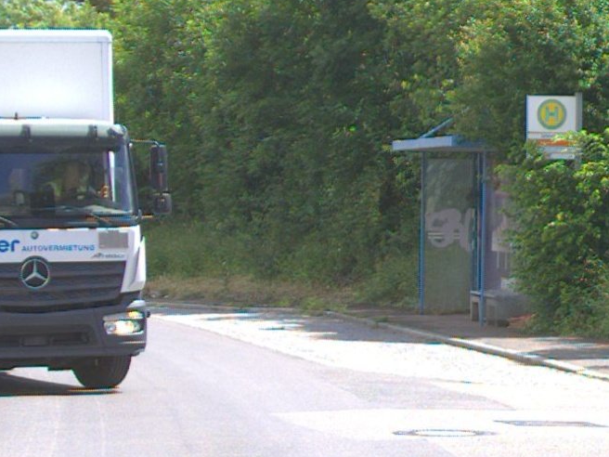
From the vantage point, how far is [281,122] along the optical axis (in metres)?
63.5

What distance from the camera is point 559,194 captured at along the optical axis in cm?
4565

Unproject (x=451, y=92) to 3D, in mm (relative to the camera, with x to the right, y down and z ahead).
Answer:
(2447, -2253, 52979)

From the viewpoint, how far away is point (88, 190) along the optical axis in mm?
31661

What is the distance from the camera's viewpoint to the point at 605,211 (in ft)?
149

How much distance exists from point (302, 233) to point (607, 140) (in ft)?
74.4

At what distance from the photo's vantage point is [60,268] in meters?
30.3

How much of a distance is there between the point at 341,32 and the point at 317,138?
349cm

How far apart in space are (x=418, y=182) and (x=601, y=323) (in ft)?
58.2

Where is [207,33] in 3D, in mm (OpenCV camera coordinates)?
(-2341, -4683, 77525)

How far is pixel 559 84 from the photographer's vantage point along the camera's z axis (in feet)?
152

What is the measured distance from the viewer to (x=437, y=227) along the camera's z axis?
201 ft

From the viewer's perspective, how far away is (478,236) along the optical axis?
52.5 m

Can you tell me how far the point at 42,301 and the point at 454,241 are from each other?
2261 centimetres

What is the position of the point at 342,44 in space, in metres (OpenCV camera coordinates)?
(0.73, -3.59, 62.51)

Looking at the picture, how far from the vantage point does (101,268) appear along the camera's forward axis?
30.6m

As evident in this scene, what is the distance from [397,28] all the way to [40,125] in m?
31.1

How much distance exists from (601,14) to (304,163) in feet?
82.5
